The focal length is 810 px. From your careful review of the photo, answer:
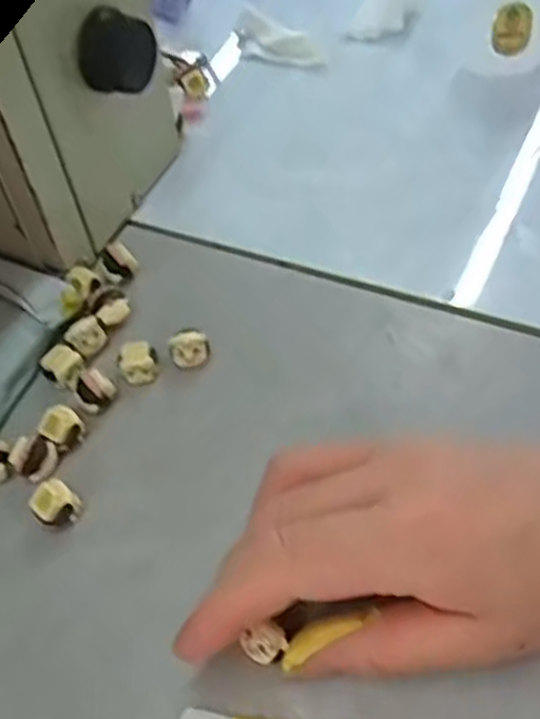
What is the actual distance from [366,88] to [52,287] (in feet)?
0.671

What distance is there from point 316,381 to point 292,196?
0.126 metres

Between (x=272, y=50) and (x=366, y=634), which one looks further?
(x=272, y=50)

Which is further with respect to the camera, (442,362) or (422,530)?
(442,362)

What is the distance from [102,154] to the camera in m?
0.364

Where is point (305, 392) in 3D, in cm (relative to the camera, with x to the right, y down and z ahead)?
(1.4, 1.3, 32.2)

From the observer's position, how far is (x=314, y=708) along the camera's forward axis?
0.243 meters

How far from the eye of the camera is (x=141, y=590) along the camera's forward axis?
27.9 cm

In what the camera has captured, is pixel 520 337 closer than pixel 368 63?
Yes

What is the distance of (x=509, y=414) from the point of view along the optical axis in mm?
308

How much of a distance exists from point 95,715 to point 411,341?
18.3cm

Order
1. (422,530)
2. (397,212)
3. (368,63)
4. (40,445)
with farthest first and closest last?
(368,63) > (397,212) > (40,445) > (422,530)

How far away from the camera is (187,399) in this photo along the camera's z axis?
0.327m

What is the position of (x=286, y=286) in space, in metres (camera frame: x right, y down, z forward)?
(0.007, -0.031, 0.353)

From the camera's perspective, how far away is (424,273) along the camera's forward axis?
38.5 centimetres

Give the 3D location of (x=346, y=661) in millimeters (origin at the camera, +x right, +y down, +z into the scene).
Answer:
(23, 91, 240)

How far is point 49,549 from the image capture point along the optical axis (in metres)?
0.288

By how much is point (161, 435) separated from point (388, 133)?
200mm

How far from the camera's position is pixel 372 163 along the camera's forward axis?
0.403 metres

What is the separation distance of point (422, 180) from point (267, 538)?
0.226 m

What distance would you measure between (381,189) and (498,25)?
10.7 cm

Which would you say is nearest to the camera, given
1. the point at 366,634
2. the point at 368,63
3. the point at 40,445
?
the point at 366,634

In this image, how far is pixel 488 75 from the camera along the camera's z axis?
0.439 meters
